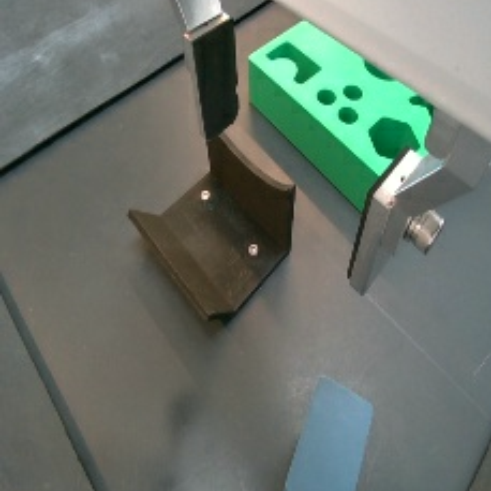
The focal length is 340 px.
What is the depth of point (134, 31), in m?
0.450
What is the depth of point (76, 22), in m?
0.418
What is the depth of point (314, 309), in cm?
31.6
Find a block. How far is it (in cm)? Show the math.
Position in the image: (324, 470)
Endpoints: (296, 447), (361, 463)
Size in the image = sqrt((361 - 296)**2 + (463 - 447)**2) = 67 px
Physical size ~ 3.3 cm
Depth = focal length * physical size / size in the image = 340 * 3.3 / 67 = 16.7 cm
